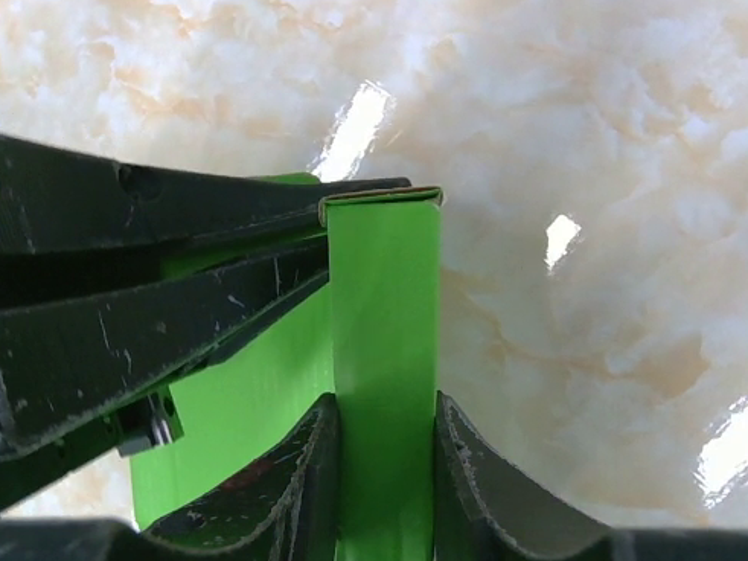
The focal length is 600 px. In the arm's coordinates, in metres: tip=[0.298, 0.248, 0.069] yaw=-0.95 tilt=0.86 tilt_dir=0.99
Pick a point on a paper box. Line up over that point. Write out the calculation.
Paper box: at (386, 307)
Where the gripper would land: (454, 374)
Gap right in the image ~ 0.009 m, ignoring height (the point only appears left of the landing spot because of the viewpoint)
Gap up in the image ~ 0.027 m
Image right, in the arm's axes = (cos(yaw), sin(yaw)) = (cos(-0.95), sin(-0.95)) = (0.582, -0.813)
Image up, in the arm's axes = (-sin(yaw), cos(yaw)) = (0.813, 0.582)
Move = gap right * image right + gap up * image up = 0.009 * (0.582, -0.813) + 0.027 * (0.813, 0.582) = (0.027, 0.008) m
Goal = tip + move = (0.298, 0.248) + (0.027, 0.008) = (0.325, 0.256) m
Length of the move = sqrt(0.027**2 + 0.008**2) = 0.028 m
Lined up before the move (within 0.02 m)? 0.028 >= 0.02, so no
